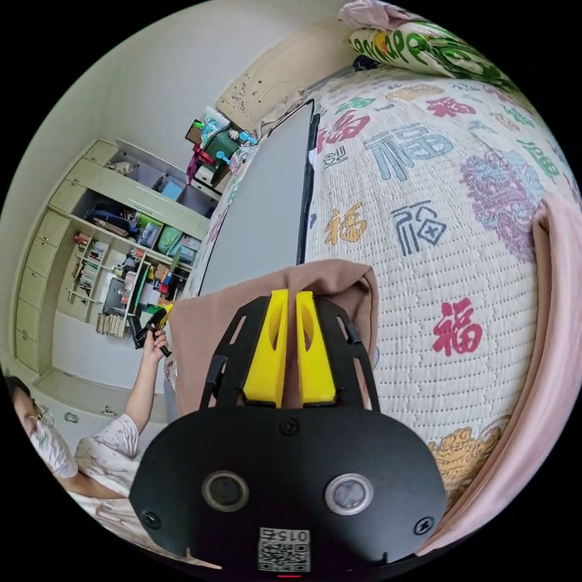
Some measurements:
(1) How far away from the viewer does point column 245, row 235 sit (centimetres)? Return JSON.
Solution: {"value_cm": 64.8}
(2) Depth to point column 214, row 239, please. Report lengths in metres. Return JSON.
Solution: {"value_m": 1.131}
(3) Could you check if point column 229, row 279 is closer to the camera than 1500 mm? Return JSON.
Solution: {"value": true}
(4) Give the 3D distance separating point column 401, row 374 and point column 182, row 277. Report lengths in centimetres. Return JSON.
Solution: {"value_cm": 411.8}
